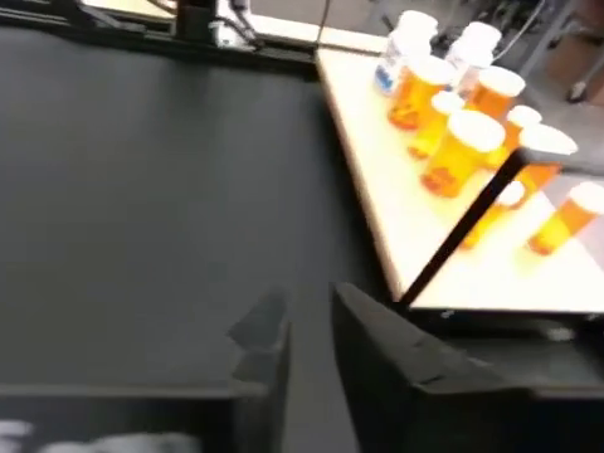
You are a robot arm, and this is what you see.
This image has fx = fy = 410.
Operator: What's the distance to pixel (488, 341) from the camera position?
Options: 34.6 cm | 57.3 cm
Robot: 34.6 cm
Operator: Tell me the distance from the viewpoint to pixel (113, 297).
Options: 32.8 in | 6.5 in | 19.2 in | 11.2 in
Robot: 11.2 in
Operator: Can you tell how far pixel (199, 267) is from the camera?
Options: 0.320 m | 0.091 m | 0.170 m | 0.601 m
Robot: 0.320 m
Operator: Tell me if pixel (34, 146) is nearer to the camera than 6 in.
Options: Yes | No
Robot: No
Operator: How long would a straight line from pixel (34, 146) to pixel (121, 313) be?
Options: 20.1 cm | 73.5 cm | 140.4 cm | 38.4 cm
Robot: 20.1 cm
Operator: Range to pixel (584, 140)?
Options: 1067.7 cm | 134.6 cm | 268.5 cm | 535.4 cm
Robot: 268.5 cm
